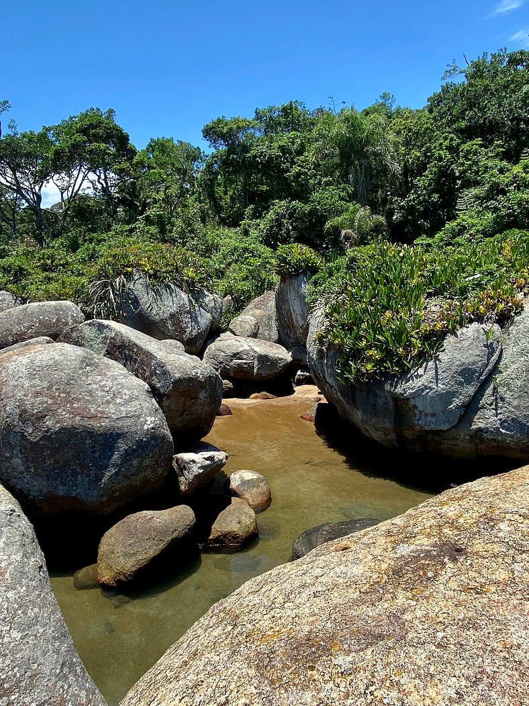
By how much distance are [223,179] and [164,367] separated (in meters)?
18.4

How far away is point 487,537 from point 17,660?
10.1 feet

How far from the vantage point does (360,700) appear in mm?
2504

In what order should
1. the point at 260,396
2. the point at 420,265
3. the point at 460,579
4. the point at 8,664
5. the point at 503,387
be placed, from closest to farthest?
1. the point at 8,664
2. the point at 460,579
3. the point at 503,387
4. the point at 420,265
5. the point at 260,396

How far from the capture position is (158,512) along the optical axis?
6.03 meters

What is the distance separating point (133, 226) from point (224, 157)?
5.49m

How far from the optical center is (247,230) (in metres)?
20.5

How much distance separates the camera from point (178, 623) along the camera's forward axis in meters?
4.98

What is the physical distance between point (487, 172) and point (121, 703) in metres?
17.4

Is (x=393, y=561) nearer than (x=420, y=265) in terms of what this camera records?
Yes

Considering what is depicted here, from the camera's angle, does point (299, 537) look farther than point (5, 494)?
Yes

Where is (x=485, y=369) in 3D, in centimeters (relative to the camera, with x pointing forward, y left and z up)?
(734, -331, -24)

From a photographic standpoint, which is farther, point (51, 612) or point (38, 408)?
point (38, 408)

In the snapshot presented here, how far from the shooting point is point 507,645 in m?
2.67

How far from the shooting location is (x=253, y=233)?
1938 cm

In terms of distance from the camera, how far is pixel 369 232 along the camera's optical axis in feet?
59.0

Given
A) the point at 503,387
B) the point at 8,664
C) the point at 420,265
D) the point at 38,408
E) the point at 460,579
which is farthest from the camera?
the point at 420,265

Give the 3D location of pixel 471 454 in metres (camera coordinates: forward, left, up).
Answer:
(7.64, -3.23, -1.58)

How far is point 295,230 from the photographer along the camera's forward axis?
66.1 ft

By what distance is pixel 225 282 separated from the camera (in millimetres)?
15750

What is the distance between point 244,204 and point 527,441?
18.5 meters

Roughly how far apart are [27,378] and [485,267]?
717cm

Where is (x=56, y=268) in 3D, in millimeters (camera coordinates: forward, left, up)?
(17094, 7265, 2948)
